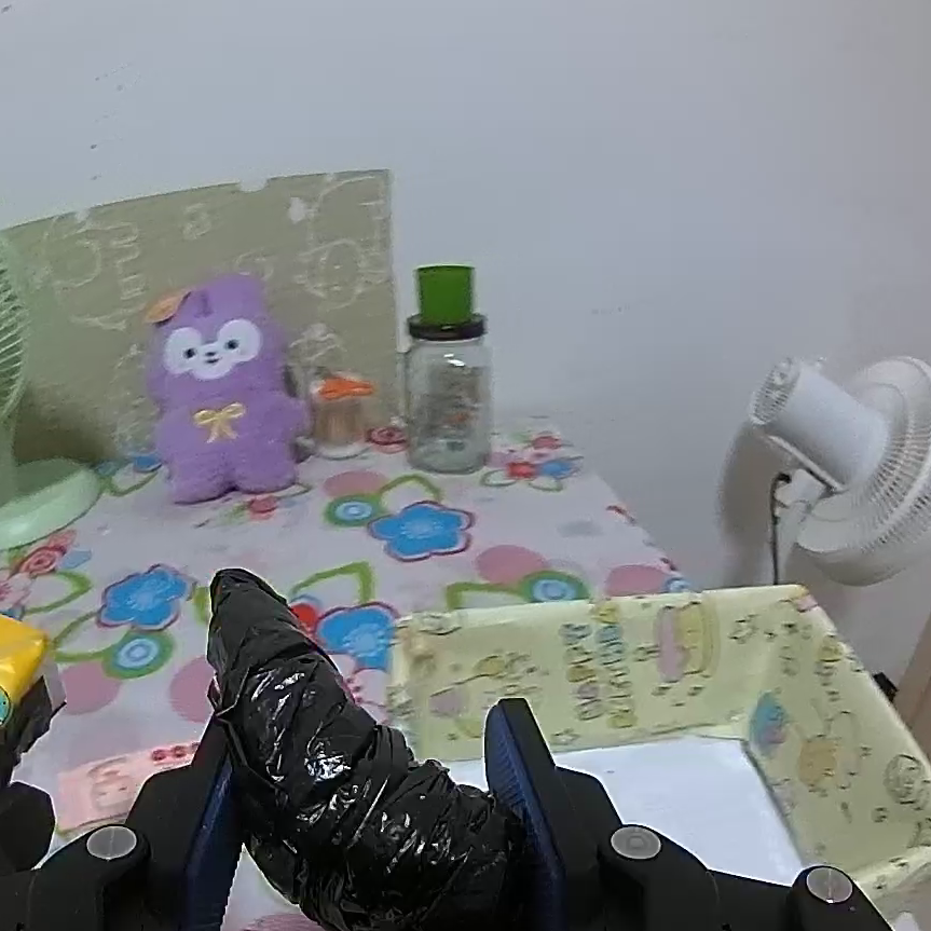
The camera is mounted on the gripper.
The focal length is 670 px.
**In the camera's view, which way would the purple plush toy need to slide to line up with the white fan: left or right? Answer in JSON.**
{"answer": "right"}

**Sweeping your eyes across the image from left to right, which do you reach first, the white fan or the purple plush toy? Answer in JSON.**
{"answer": "the purple plush toy"}

